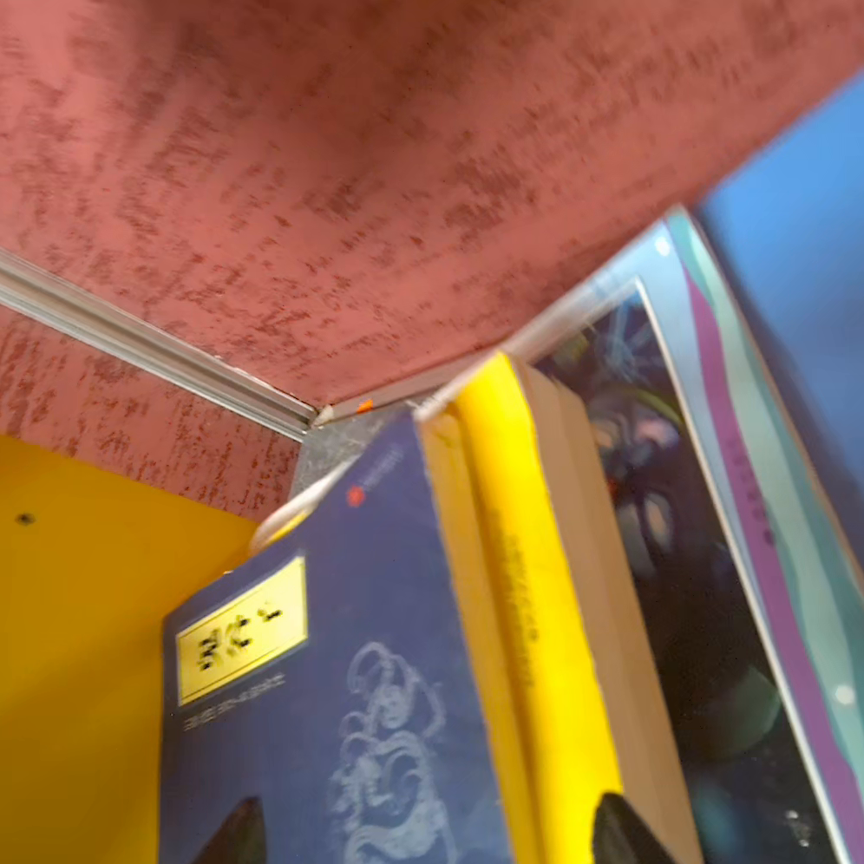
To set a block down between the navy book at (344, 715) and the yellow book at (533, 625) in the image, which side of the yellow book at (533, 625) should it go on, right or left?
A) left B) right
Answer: A)
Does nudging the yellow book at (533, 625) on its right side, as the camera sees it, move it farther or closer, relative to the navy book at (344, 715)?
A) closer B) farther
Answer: A)
